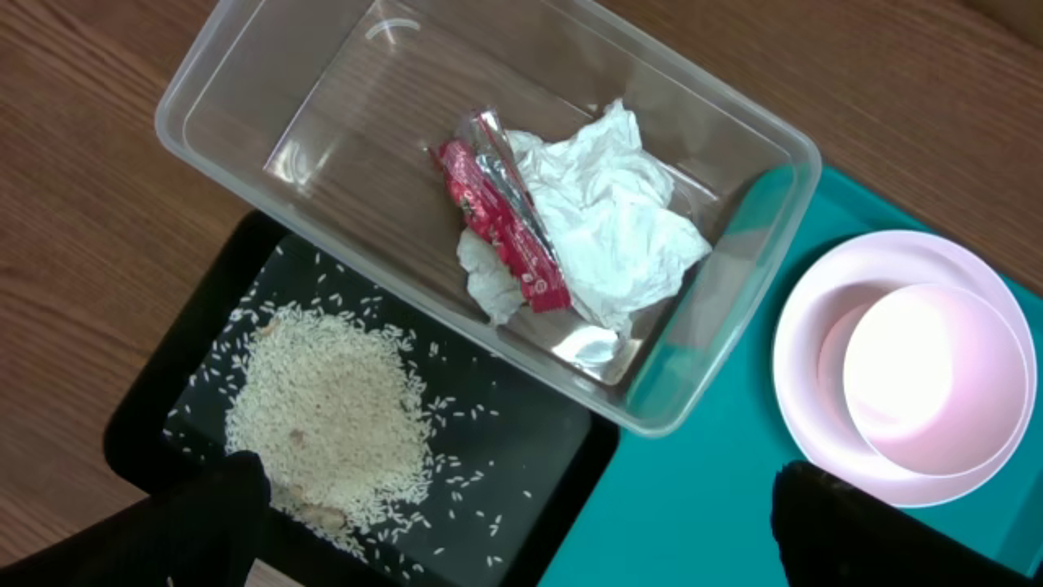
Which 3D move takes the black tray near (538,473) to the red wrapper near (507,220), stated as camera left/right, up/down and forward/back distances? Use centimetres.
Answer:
Left 2 cm, up 17 cm and back 4 cm.
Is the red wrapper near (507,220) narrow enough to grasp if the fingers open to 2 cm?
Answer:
No.
